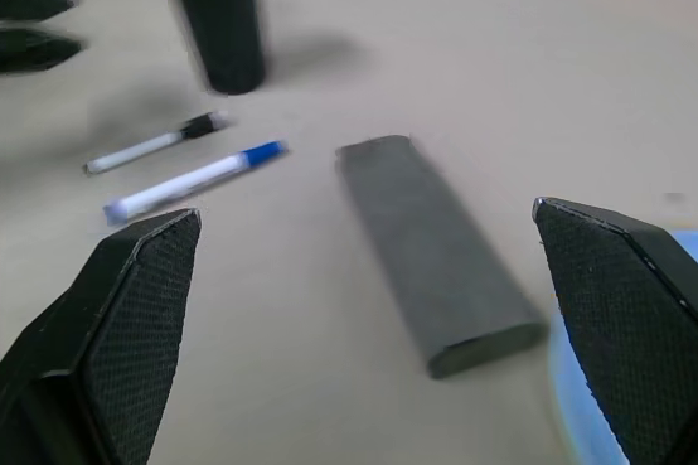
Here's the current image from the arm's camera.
[INFO] estimated width of the case: 56 mm
[INFO] lens-to-case distance: 265 mm
